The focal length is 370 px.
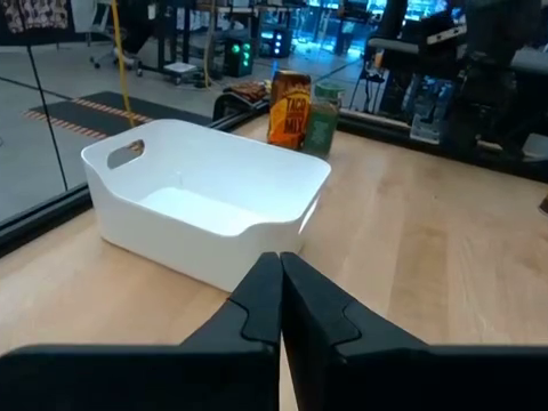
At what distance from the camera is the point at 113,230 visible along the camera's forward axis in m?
0.31

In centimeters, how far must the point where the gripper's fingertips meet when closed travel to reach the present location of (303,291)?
3.2

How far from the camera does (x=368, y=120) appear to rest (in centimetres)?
76.6

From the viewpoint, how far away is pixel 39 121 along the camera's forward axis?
2.86 meters

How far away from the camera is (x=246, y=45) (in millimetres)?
4838

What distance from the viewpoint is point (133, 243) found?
1.020ft

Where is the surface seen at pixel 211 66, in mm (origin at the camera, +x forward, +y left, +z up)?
(4873, 833, 1843)

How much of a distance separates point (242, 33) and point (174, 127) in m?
5.02

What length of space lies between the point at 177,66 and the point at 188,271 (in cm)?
465.8

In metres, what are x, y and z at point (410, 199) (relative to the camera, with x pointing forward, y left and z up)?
(0.509, -0.180, 0.008)

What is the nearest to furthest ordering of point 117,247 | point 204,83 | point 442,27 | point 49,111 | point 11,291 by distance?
1. point 11,291
2. point 117,247
3. point 442,27
4. point 49,111
5. point 204,83

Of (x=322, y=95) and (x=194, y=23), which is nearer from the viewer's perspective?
(x=322, y=95)

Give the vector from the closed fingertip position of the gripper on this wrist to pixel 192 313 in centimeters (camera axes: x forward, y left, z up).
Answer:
(16.3, 6.2, -6.1)

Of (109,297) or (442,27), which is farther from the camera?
(442,27)

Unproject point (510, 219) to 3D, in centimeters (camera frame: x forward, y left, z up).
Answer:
(50.2, -30.4, -1.9)

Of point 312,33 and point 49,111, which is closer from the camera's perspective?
point 49,111

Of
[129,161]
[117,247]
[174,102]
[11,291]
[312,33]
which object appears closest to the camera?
[11,291]

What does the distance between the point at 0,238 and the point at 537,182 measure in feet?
2.44

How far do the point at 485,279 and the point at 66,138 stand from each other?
9.567 feet

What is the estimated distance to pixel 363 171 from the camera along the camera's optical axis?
570 millimetres

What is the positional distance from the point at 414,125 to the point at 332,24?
14.721ft

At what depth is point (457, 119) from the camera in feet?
2.15

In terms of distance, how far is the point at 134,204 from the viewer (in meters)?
0.29

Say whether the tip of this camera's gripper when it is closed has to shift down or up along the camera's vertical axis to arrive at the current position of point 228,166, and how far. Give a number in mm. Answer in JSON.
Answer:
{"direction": "up", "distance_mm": 62}

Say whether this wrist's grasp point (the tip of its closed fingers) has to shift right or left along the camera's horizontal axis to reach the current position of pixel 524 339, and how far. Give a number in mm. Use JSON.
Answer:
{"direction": "right", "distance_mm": 199}

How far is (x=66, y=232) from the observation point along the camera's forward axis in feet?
1.07

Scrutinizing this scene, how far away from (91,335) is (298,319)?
8.51 inches
